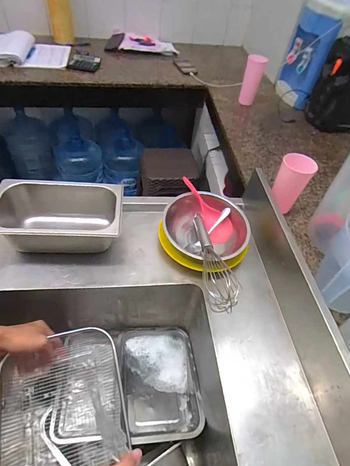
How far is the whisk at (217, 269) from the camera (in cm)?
59.4
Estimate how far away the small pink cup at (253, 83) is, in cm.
115.5
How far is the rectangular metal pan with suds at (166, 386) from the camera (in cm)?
66.7
